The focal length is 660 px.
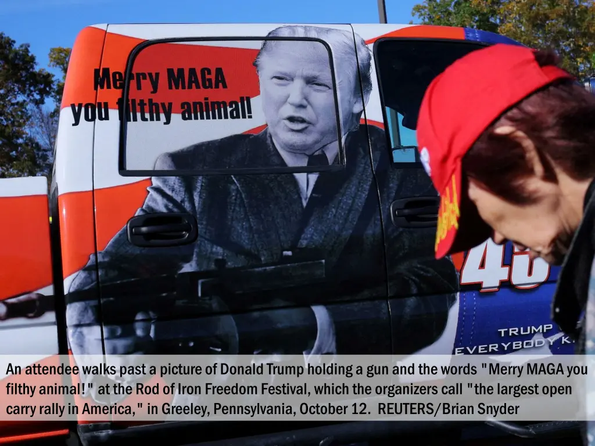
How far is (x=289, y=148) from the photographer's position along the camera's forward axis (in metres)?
2.79

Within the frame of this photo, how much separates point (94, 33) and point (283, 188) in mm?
1028

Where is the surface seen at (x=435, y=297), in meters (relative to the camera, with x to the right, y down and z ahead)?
(0.59, 0.32, 2.84)

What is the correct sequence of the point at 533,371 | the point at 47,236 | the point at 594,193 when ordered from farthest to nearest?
the point at 533,371 → the point at 47,236 → the point at 594,193

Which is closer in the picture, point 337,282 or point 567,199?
point 567,199

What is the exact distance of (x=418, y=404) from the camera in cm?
283

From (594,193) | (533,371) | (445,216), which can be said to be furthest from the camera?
(533,371)

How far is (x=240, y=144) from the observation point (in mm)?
2752

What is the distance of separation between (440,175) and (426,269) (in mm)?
1694

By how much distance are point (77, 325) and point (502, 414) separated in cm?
185

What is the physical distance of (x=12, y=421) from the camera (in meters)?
2.55

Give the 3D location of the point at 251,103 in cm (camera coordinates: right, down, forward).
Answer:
(-19, -50, 278)

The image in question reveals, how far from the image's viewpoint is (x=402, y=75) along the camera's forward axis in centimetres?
301

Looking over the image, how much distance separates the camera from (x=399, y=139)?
9.66 ft

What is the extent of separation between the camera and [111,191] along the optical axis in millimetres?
2590

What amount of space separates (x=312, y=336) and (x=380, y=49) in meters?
1.32

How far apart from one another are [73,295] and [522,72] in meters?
1.94

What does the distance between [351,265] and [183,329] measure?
2.37ft

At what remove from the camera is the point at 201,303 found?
260 centimetres

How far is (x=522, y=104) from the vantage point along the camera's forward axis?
3.54ft

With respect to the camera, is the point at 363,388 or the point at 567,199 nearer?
the point at 567,199

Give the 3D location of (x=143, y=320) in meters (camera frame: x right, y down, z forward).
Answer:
(-0.59, 0.38, 2.56)
